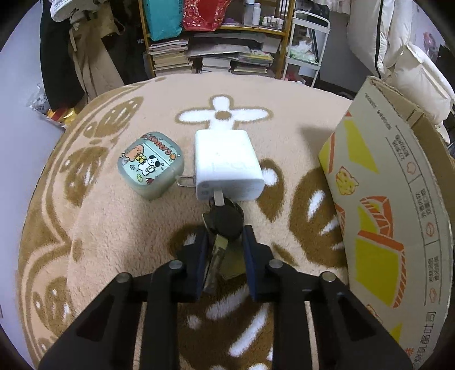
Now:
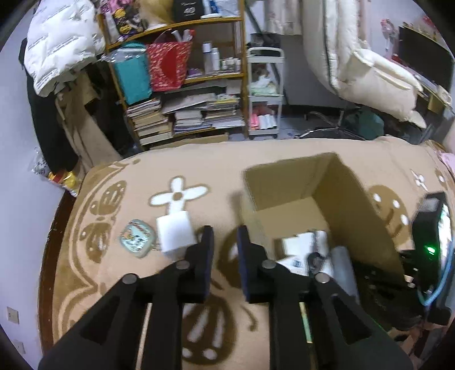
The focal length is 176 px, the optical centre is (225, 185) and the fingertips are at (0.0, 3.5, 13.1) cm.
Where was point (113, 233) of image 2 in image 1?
[110, 158]
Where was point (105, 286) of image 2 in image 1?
[82, 246]
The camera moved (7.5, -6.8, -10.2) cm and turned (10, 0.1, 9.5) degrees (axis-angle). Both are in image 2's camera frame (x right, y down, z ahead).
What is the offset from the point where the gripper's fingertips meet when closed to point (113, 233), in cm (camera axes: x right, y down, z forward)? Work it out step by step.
In image 1: (110, 158)
Lens distortion: too large to triangulate
Depth ≈ 28.0 cm
Right of the camera ≈ -21.4 cm
Down from the camera ≈ 9.1 cm
Offset = (right, down, depth) - fingertips = (-21.4, 9.1, 28.0) - (0.0, 3.5, 13.1) = (-21.4, 5.6, 14.9) cm
Between the fingers? no
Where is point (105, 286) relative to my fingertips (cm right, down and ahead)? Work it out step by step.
In image 1: (82, 246)
Lens distortion: too large to triangulate
Depth ≈ 21.0 cm
Right of the camera ≈ -20.3 cm
Down from the camera ≈ 17.1 cm
Offset = (right, down, depth) - fingertips = (-20.3, 17.1, 21.0) - (0.0, 3.5, 13.1) = (-20.3, 13.6, 7.9) cm
Between the fingers? no
